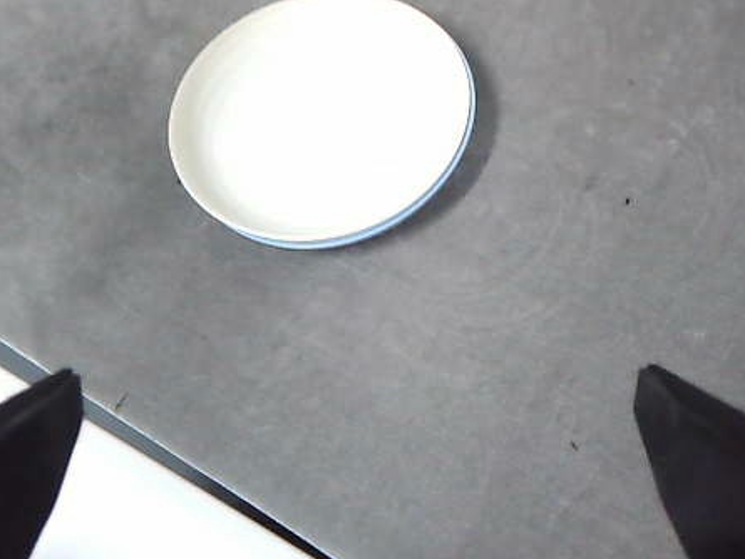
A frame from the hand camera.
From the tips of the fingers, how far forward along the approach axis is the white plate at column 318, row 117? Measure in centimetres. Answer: The white plate at column 318, row 117: 40.5 centimetres.
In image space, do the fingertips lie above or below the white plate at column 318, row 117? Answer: In the photo, the fingertips are below the white plate at column 318, row 117.
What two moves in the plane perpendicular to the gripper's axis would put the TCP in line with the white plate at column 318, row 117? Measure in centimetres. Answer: It's 2.7 centimetres left and 5.7 centimetres down in the gripper's frame.
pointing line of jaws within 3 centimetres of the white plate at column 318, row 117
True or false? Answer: False
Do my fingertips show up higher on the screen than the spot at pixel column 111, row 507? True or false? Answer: True.
